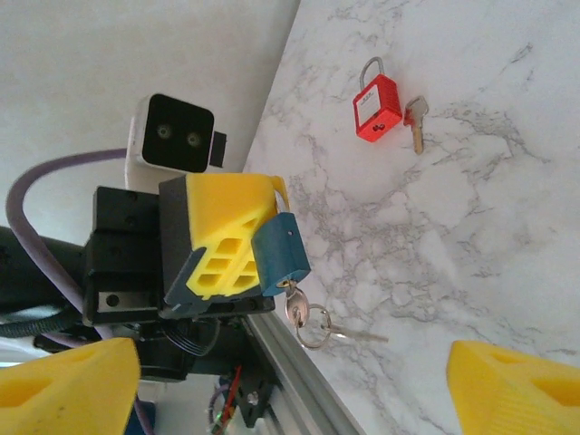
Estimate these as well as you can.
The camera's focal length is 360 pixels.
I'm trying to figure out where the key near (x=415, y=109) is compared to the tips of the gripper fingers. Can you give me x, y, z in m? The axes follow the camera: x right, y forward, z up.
(0.103, 0.199, 0.127)
